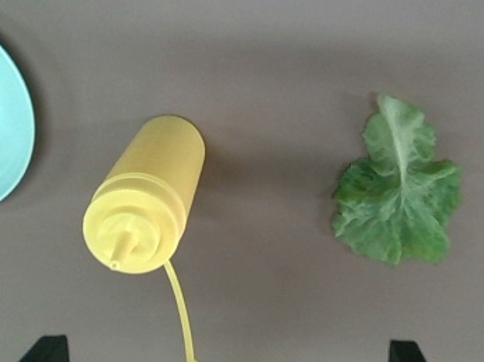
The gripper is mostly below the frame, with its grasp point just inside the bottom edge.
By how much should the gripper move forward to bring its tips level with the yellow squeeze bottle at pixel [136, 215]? About 170 mm.
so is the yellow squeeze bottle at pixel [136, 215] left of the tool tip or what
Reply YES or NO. YES.
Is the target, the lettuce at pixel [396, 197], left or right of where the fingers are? Right.
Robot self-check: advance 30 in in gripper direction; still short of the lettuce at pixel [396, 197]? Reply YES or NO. NO.
